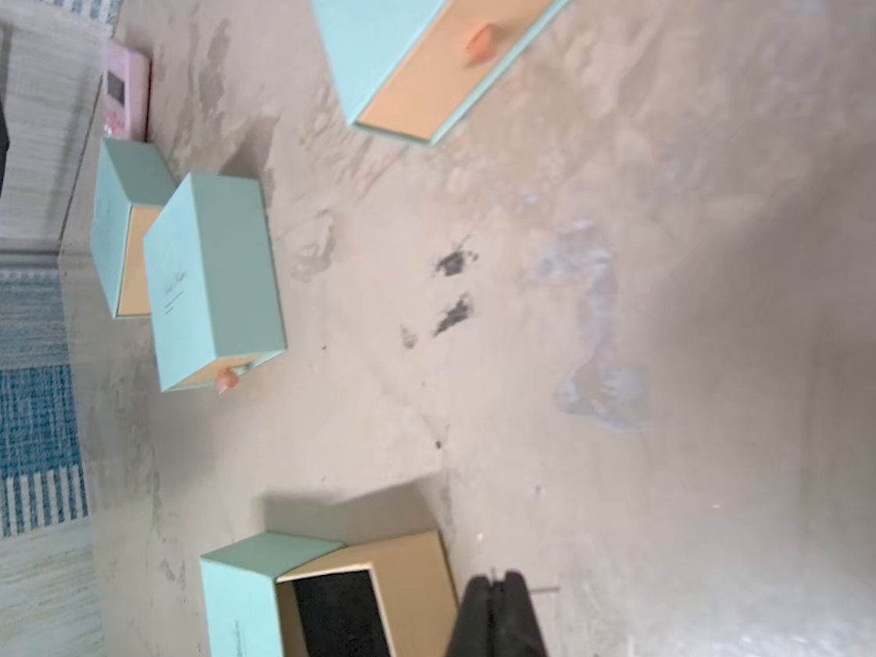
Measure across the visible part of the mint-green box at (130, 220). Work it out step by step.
Physical size ≈ 12.7 cm
Endpoints: (118, 317), (141, 142)
Size in the image = √((141 − 118)² + (317 − 142)²) = 177 px
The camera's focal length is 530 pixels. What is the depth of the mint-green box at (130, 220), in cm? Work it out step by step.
Depth = focal length × physical size / size in the image = 530 × 12.7 / 177 = 38.0 cm
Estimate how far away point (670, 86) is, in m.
0.138
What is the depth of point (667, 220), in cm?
13.9
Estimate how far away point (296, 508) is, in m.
0.286
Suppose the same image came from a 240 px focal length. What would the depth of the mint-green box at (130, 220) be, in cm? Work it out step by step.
Depth = focal length × physical size / size in the image = 240 × 12.7 / 177 = 17.2 cm
